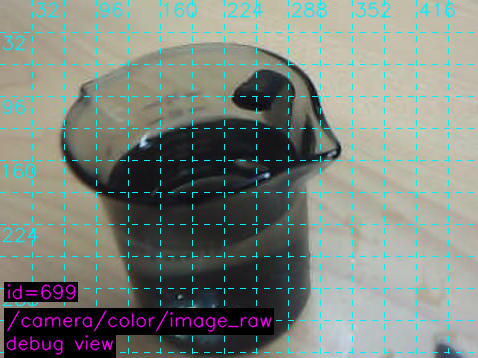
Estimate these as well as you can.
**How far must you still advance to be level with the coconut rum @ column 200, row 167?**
Close to 3 in.

